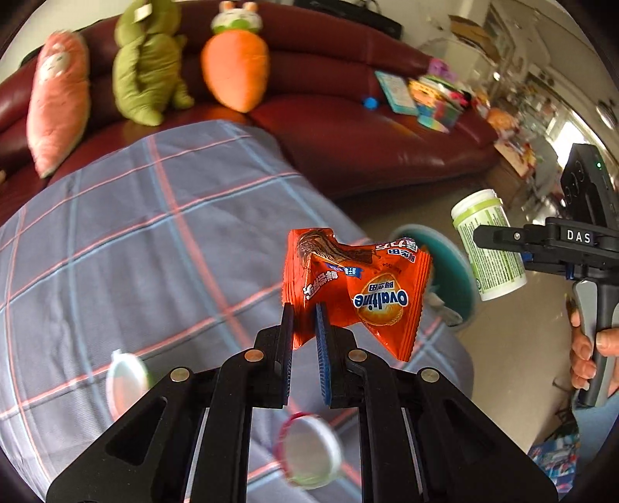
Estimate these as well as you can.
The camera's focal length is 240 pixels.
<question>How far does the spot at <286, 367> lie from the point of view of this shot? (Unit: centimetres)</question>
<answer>about 7.6 centimetres</answer>
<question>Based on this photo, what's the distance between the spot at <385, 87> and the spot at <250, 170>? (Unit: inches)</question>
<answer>about 45.1 inches</answer>
